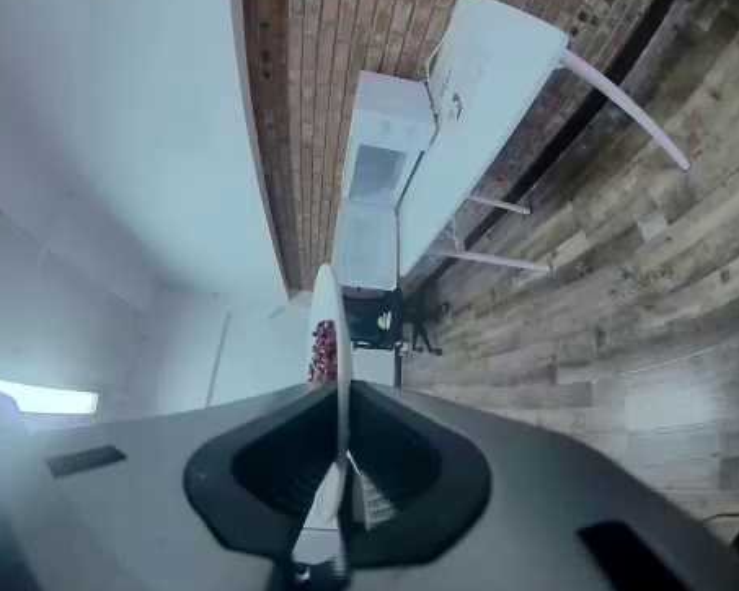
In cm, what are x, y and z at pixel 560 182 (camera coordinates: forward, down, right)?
(95.8, -51.5, 93.7)

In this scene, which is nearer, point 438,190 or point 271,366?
point 438,190

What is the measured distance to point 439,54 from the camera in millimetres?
576

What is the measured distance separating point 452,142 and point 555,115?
0.752m

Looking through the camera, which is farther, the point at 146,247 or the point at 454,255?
the point at 146,247

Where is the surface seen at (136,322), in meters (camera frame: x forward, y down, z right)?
(2.138, 0.394, -2.637)

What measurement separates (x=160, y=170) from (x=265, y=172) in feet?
1.911

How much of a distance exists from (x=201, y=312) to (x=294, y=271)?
132.2 centimetres

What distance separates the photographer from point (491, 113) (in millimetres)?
362

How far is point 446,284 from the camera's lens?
2089mm

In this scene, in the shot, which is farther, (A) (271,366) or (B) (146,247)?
(A) (271,366)

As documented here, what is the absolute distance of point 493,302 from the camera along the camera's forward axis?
57.66 inches

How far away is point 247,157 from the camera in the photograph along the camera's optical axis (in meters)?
0.918

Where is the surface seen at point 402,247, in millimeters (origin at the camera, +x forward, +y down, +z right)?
(933, -184, 127)

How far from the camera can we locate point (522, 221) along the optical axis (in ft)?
4.043

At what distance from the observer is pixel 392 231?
3.196ft

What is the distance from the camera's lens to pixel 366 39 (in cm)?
57.9

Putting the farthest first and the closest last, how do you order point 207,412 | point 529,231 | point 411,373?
point 411,373 > point 529,231 > point 207,412

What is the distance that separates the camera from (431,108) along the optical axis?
638 mm

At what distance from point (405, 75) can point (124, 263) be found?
289.7 centimetres

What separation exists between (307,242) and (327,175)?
72.9 centimetres

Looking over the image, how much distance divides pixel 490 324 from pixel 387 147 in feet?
3.989

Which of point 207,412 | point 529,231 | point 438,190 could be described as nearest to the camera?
point 207,412
